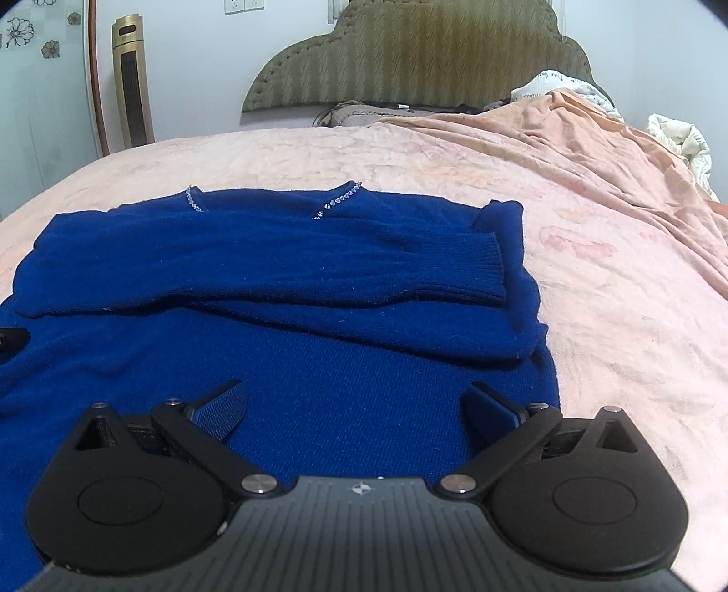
**Question:** The spot at pixel (601, 404) is how far from the spot at pixel (229, 157)? I need it in cm. Leave out the unit.
**Answer:** 55.8

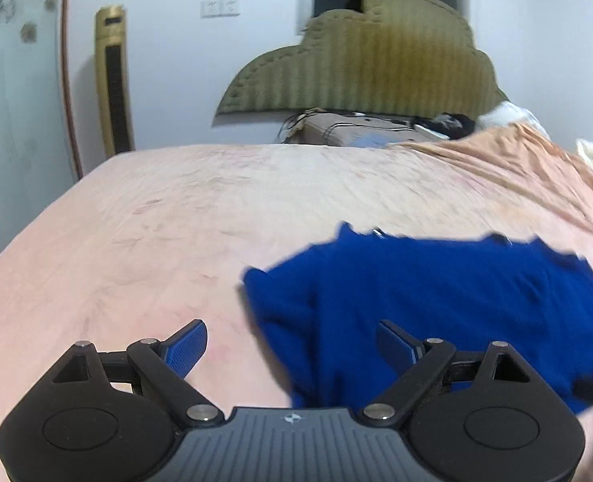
**Question:** The spot at pixel (214, 90) is how far from the spot at pixel (488, 296)? I need it in cm. Leave out the unit.
**Answer:** 139.8

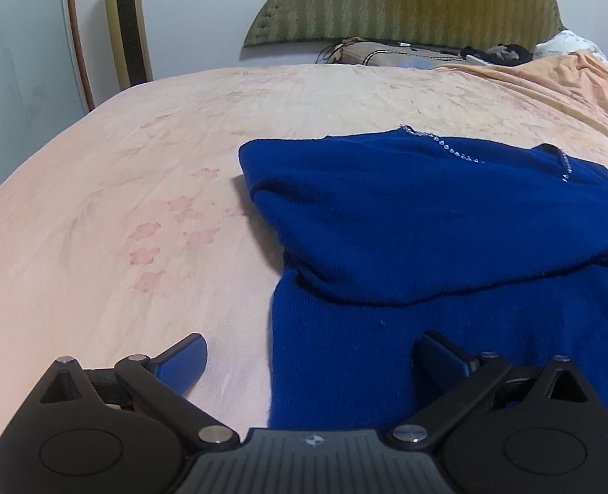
**Question:** The spot at pixel (386, 5) is how far from the spot at pixel (559, 141)? I need it in cm. Leave out the unit.
**Answer:** 124.3

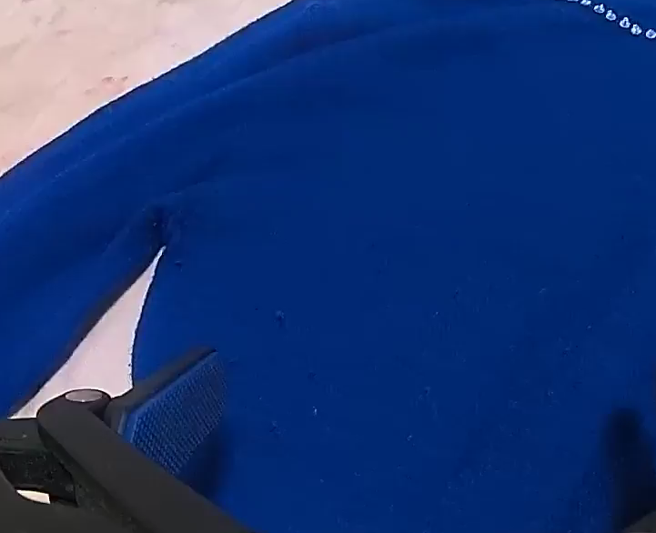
**Question:** The spot at pixel (653, 85) is how far from the spot at pixel (252, 515)? I need it in cm. Leave out the unit.
**Answer:** 22.2

